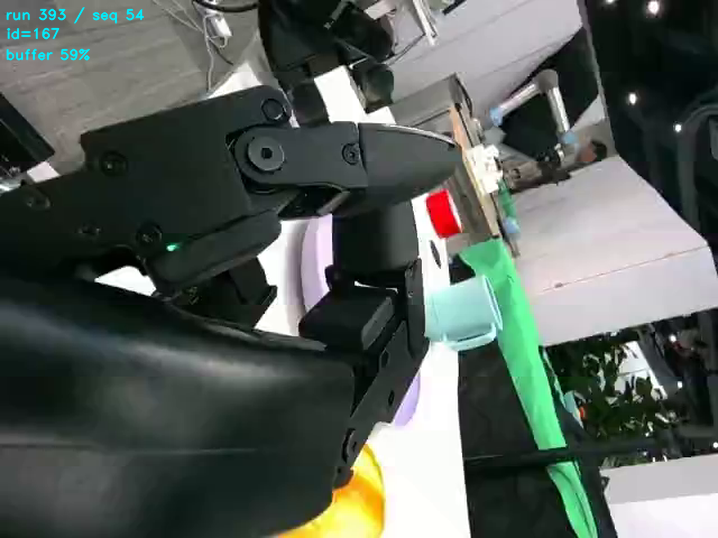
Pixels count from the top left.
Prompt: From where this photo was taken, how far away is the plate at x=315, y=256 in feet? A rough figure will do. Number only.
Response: 1

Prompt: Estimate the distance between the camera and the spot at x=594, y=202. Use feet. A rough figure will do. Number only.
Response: 10

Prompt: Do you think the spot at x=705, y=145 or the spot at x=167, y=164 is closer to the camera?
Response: spot at x=167, y=164

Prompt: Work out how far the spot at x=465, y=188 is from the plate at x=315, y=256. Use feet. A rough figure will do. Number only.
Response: 6

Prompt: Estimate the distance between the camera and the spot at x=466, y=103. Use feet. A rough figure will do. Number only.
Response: 8

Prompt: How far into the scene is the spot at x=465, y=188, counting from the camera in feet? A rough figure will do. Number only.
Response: 7

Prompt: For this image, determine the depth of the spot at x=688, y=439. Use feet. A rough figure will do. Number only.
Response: 2

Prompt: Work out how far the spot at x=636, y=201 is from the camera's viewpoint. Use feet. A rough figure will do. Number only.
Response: 9

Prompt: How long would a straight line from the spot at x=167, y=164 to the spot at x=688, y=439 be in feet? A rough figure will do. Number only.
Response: 3

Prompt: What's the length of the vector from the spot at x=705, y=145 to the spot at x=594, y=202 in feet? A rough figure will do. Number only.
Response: 5

